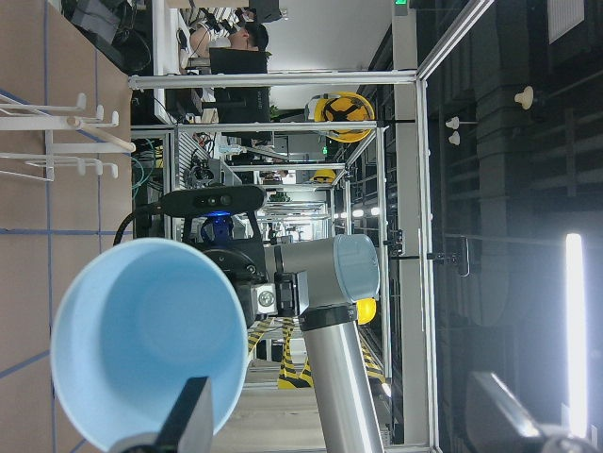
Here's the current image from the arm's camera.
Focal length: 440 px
how far away is the point at (70, 403) from the camera in this shot
In inches, please.
=> 6.4
Depth to the point at (313, 318), please. In inches, please.
=> 21.0
Say whether the point at (192, 268) sits closer to the lens than the point at (229, 254) does.
=> Yes.
Camera-to-point at (253, 125) range (inches)?
=> 81.2
